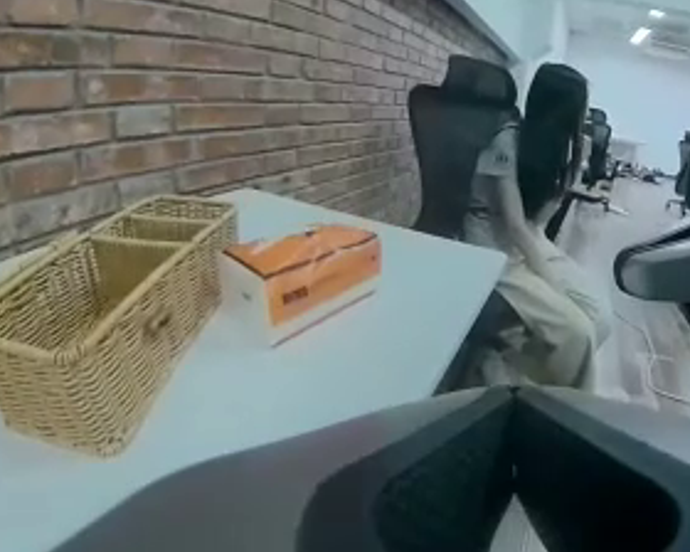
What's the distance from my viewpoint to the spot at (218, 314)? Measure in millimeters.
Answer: That's 439 millimeters.
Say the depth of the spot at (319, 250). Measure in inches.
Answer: 16.0 inches from the camera.
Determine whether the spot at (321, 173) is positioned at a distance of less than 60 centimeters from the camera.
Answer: no
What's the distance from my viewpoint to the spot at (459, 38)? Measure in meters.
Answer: It's 1.681 meters away.
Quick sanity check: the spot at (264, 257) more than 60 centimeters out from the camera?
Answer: no
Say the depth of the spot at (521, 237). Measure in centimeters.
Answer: Looks like 103.4 centimeters.
